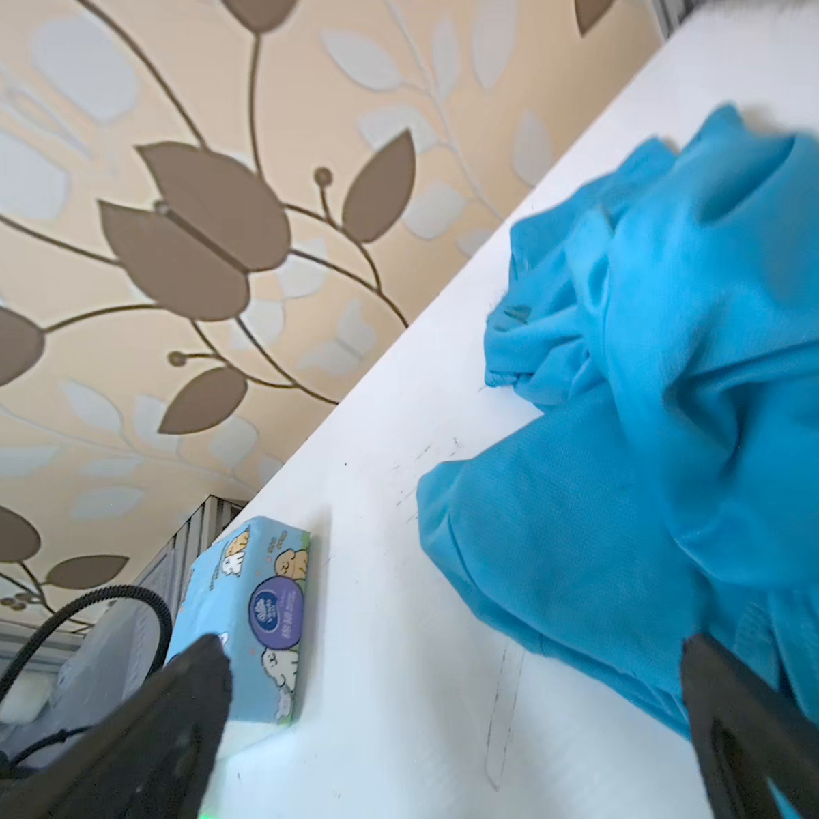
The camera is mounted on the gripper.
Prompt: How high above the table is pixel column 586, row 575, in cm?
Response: 3.0cm.

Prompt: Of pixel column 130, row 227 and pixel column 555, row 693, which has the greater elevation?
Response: Pixel column 130, row 227.

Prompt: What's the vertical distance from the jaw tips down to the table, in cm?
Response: 14.4cm.

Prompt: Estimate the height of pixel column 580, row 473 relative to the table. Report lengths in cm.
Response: 3.8cm.

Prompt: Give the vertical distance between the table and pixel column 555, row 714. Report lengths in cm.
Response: 0.0cm.

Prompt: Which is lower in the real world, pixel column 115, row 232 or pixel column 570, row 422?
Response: Pixel column 570, row 422.

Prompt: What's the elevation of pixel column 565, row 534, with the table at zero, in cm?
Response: 3.6cm.

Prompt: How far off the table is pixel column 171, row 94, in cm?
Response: 26.2cm.

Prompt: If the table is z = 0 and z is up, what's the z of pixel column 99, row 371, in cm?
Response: 19.0cm.

